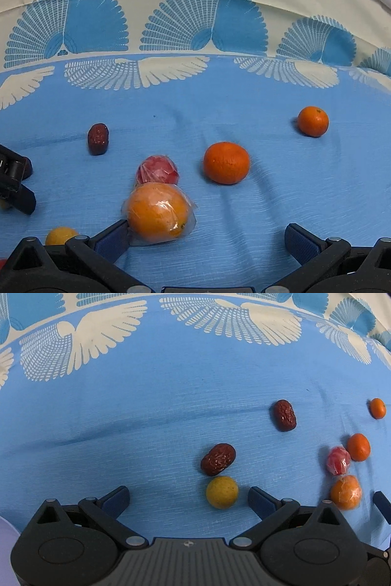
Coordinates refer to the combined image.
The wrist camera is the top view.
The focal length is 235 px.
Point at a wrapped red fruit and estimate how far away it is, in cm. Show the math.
Pixel: (157, 170)
Edges: (137, 170), (177, 169)
Span in the image = sqrt((177 - 137)^2 + (170 - 169)^2) = 40 px
Real span: about 2.9 cm
Depth = focal length * real span / span in the image = 235 * 2.9 / 40 = 17.0 cm
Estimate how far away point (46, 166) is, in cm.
18.2
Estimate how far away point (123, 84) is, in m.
0.310
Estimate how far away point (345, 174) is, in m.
0.202
